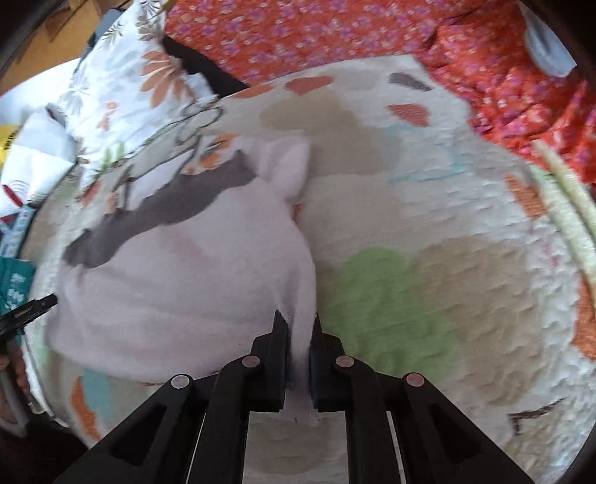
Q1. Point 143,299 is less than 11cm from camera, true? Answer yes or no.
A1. No.

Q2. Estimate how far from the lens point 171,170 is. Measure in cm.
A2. Approx. 26.6cm.

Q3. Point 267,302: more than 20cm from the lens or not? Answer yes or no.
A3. No.

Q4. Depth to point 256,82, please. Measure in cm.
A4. Approx. 41.4cm.

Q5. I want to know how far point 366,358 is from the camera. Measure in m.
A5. Approx. 0.119m.

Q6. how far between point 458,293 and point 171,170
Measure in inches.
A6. Approx. 13.5in.

